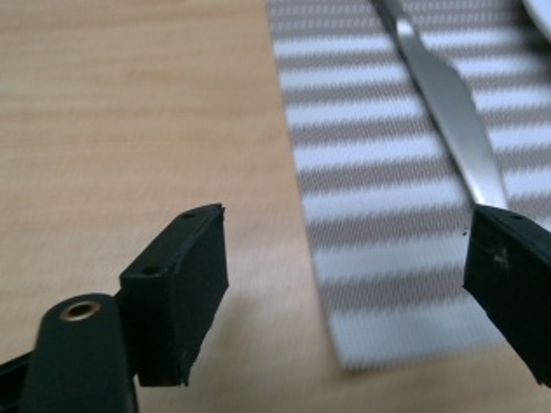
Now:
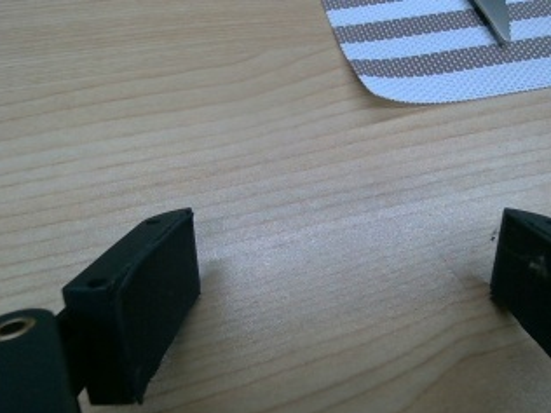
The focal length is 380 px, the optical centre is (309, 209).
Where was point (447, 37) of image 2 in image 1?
[440, 245]
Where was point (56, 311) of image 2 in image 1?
on the gripper
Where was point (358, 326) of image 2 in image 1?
out of view
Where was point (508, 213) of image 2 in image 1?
on the gripper
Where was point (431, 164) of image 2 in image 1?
out of view
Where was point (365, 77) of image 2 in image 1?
[337, 311]
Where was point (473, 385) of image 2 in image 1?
out of view
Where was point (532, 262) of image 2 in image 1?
on the gripper
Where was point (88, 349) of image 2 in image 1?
on the gripper
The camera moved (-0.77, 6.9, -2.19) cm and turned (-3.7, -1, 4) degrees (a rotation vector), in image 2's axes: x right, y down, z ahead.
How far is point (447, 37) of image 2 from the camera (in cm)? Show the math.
Same point in image 1: (440, 245)
Lens distortion: small
With the camera's turn undone = (440, 245) rotated by (3.7, 1, -4) degrees = (448, 211)
Parallax in y = 211 - 37 = 174 px
Pixels from centre = 211 - 209 = 2 px
Depth = (focal length * move down - pixels from centre * move ahead) / parallax = (380 * 6.9 - 2 * (-2.19)) / 174 = (2622 - (-4.38)) / 174 = 2626.38 / 174 = 15.1 cm
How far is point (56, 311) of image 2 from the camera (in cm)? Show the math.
Same point in image 1: it moves with the camera, so can't triangulate
Depth ≈ 10.2 cm
